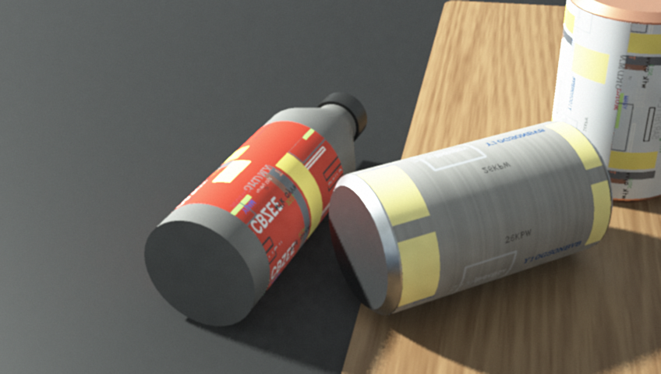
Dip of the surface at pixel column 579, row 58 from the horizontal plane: 90 deg
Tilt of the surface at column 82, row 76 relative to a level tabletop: 0 deg
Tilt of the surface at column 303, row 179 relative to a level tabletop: 52 deg
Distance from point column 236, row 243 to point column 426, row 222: 82 millimetres
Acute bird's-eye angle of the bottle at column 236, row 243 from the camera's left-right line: 67 deg
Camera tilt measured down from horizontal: 31 deg
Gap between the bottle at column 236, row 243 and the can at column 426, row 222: 11 millimetres
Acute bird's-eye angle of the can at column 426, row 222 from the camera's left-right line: 26 deg
